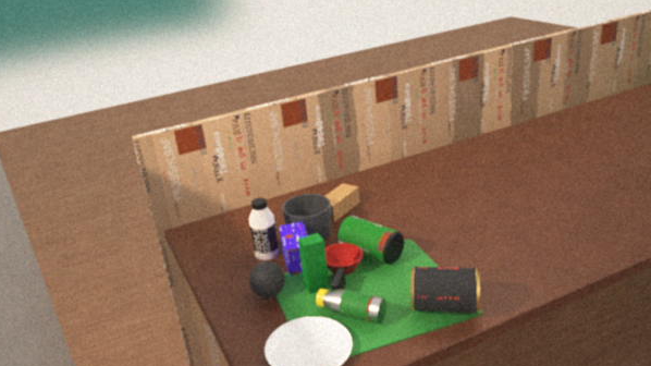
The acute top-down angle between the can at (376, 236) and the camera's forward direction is 45 deg.
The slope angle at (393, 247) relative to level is 89 deg.
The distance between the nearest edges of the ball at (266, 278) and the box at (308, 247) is 34 mm.
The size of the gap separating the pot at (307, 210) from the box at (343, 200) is 17 mm.
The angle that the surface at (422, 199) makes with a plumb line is 90 deg.
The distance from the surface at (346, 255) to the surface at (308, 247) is 144 mm.
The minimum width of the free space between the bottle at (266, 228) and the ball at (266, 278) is 90 mm.
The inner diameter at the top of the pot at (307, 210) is 96 mm.
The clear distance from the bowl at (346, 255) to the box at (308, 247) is 9 mm.
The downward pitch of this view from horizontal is 26 deg.
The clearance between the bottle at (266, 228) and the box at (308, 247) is 128 mm.
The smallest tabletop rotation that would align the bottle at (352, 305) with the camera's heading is 62 deg.
